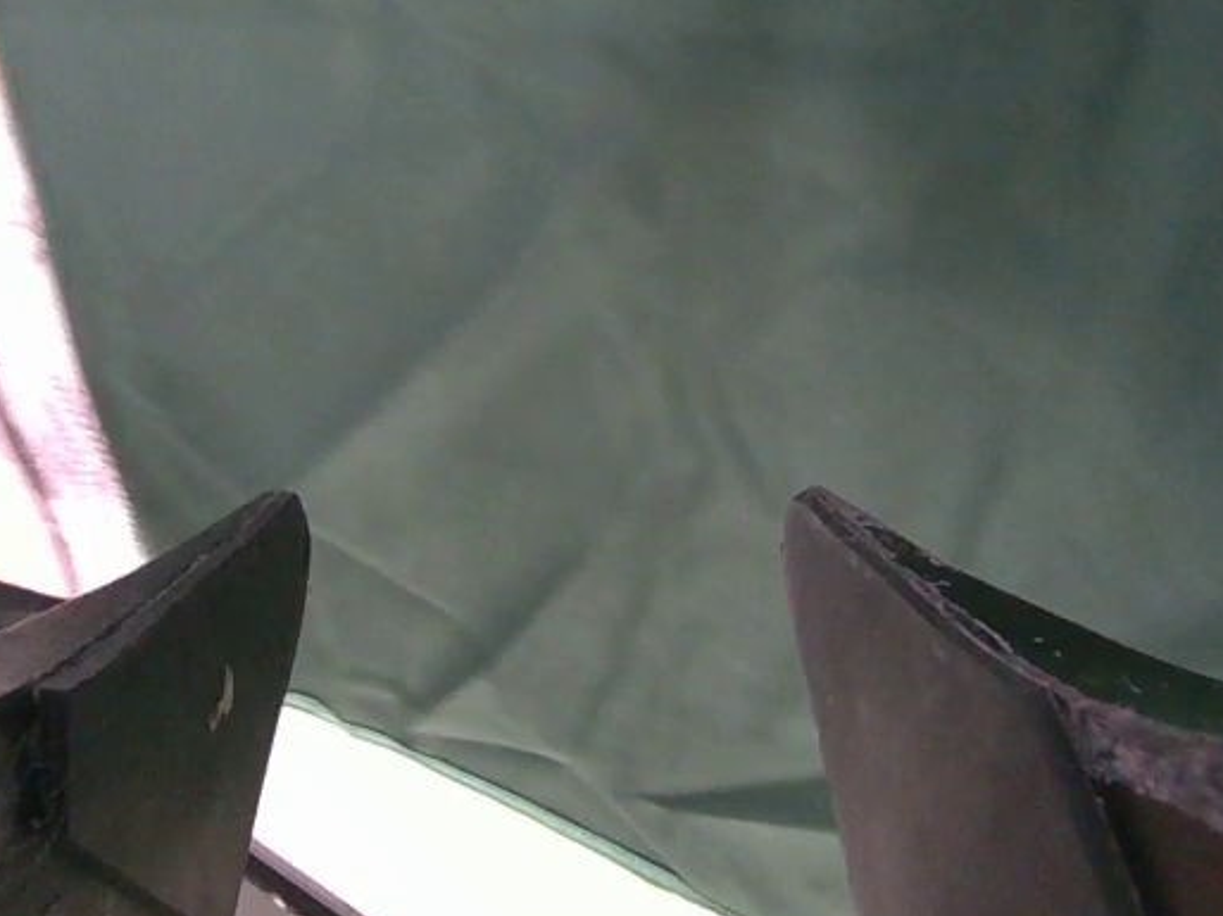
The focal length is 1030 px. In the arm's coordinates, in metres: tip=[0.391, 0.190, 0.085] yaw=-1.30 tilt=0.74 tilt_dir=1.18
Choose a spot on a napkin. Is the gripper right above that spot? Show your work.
Napkin: at (841, 158)
Where the gripper would land: (768, 341)
Gap right in the image ≈ 0.012 m
Gap up in the image ≈ 0.038 m
Image right, in the arm's axes = (cos(yaw), sin(yaw)) = (cos(-1.30), sin(-1.30)) = (0.267, -0.964)
Image up, in the arm's axes = (-sin(yaw), cos(yaw)) = (0.964, 0.267)
Move = gap right * image right + gap up * image up = 0.012 * (0.267, -0.964) + 0.038 * (0.964, 0.267) = (0.040, -0.001) m
Goal = tip + move = (0.391, 0.190) + (0.040, -0.001) = (0.431, 0.189) m
Length of the move = sqrt(0.040^2 + (-0.001)^2) = 0.040 m
Lined up (within 0.02 m)? 0.040 >= 0.02, so no
